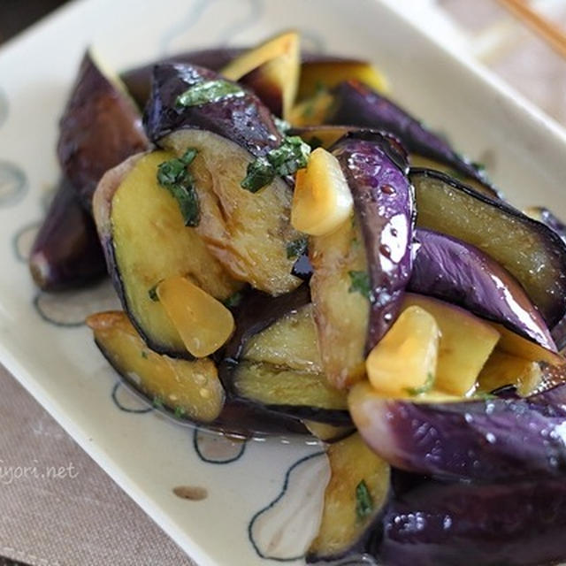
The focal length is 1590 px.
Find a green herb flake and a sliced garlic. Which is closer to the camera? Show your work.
Green herb flake: pixel (181, 185), depth ≈ 35.2 cm
Sliced garlic: pixel (406, 355), depth ≈ 31.4 cm
Depths: 31.4 < 35.2
Closer to the camera: sliced garlic
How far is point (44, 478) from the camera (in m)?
0.378
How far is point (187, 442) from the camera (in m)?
0.364
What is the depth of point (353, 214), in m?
0.328
